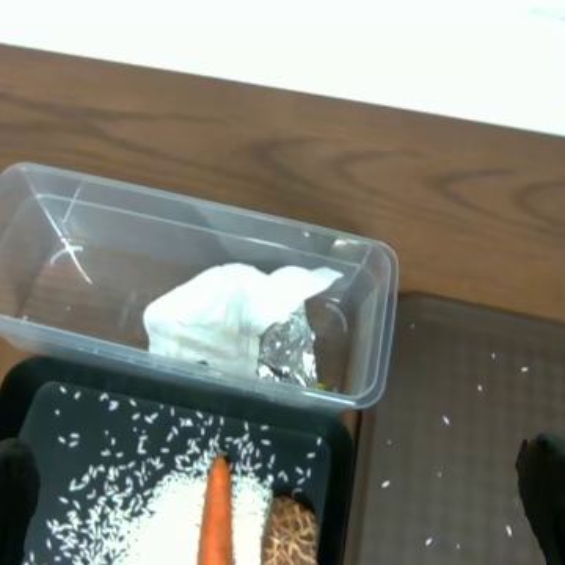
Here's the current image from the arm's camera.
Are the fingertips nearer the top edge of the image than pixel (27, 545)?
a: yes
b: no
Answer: a
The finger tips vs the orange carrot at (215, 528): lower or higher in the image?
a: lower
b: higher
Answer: b
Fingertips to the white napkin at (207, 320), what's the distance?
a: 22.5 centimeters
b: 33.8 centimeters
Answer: b
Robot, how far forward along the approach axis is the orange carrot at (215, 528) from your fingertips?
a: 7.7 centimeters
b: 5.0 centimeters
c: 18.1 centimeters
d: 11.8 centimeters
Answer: c
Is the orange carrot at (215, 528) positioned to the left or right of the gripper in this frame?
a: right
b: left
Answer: b
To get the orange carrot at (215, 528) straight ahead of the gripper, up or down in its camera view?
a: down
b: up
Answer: a
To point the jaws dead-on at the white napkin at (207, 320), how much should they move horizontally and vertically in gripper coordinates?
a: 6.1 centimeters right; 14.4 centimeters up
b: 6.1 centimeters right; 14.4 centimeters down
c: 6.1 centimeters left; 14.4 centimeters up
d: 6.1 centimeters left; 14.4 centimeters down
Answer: d
